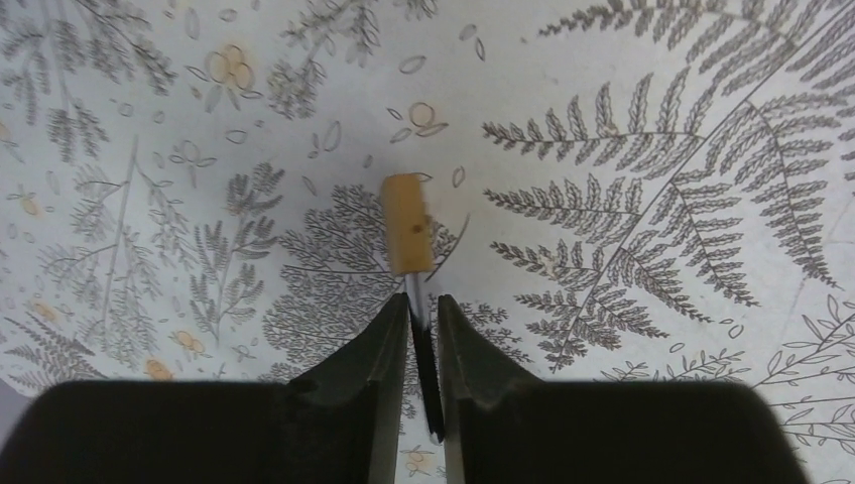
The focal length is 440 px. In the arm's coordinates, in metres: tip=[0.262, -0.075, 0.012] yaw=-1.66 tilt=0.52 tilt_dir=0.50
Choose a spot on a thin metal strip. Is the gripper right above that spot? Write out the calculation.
Thin metal strip: pixel (428, 363)
Going straight down, the gripper lands at: (423, 301)
Error right in the image ≈ 0.006 m
Error up in the image ≈ -0.018 m
Image right, in the arm's axes = (cos(yaw), sin(yaw)) = (cos(-1.66), sin(-1.66)) = (-0.089, -0.996)
Image up, in the arm's axes = (-sin(yaw), cos(yaw)) = (0.996, -0.089)
Move = error right * image right + error up * image up = 0.006 * (-0.089, -0.996) + (-0.018) * (0.996, -0.089) = (-0.018, -0.004) m
New position = tip + move = (0.262, -0.075) + (-0.018, -0.004) = (0.244, -0.079) m
Distance to move = sqrt((-0.018)^2 + (-0.004)^2) = 0.018 m
Lined up (within 0.02 m)? 0.018 < 0.02, so yes
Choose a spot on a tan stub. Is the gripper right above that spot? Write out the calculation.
Tan stub: pixel (407, 223)
Going straight down, the gripper lands at: (423, 301)
Error right in the image ≈ -0.005 m
Error up in the image ≈ 0.029 m
Image right, in the arm's axes = (cos(yaw), sin(yaw)) = (cos(-1.66), sin(-1.66)) = (-0.089, -0.996)
Image up, in the arm's axes = (-sin(yaw), cos(yaw)) = (0.996, -0.089)
Move = error right * image right + error up * image up = -0.005 * (-0.089, -0.996) + 0.029 * (0.996, -0.089) = (0.029, 0.002) m
New position = tip + move = (0.262, -0.075) + (0.029, 0.002) = (0.291, -0.073) m
Distance to move = sqrt(0.029^2 + 0.002^2) = 0.029 m
Lined up (within 0.02 m)? 0.029 >= 0.02, so no
